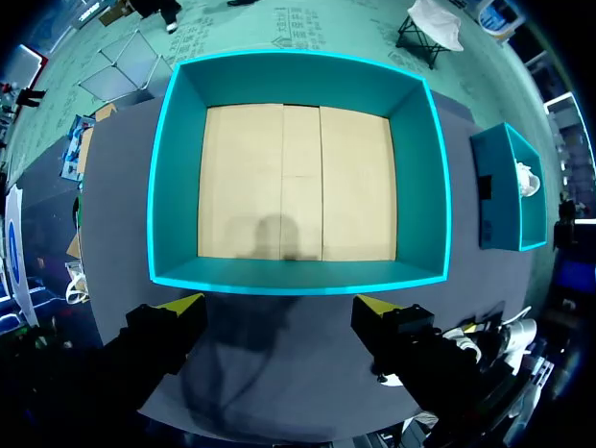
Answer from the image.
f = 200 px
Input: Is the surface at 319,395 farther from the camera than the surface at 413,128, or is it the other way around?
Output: The surface at 319,395.
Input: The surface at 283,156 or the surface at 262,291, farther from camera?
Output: The surface at 283,156.
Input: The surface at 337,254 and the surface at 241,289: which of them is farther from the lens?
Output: The surface at 337,254.
